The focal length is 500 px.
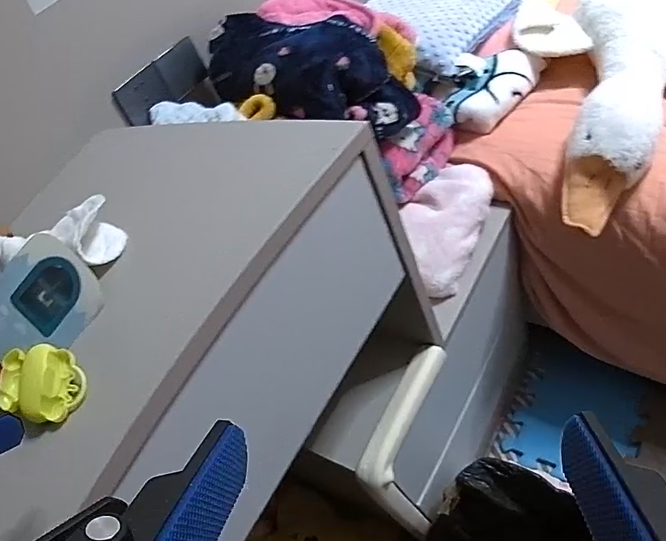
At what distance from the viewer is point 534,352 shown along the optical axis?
99.6 centimetres

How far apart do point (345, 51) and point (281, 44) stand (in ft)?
0.35

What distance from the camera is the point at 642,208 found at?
2.001 ft

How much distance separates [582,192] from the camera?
612 mm

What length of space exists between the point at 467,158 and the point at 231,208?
0.49m

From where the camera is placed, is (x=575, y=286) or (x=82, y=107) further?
(x=575, y=286)

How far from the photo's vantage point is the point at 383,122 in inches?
25.81

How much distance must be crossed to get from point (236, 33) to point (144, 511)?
0.76 metres

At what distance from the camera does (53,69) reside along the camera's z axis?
0.60m

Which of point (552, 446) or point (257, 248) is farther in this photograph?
point (552, 446)

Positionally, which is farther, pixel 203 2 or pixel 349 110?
pixel 203 2

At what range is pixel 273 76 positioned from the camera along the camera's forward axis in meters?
0.65

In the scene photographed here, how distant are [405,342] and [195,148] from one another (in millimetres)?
346

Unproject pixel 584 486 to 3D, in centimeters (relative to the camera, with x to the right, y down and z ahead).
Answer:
(5.3, 4.7, 9.0)

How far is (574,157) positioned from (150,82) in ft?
2.15

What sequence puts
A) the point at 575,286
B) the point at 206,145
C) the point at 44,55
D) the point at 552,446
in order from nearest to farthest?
1. the point at 206,145
2. the point at 44,55
3. the point at 575,286
4. the point at 552,446

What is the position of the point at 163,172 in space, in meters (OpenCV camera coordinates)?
(-0.174, -0.099, 0.478)

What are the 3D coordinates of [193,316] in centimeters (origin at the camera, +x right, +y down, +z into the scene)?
(-9.0, 2.9, 31.2)

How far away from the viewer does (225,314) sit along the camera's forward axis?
1.047 ft

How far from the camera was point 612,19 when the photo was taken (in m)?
0.73

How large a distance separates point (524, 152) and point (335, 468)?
548 millimetres

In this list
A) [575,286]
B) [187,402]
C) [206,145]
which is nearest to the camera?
[187,402]

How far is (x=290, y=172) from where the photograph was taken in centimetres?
38.4
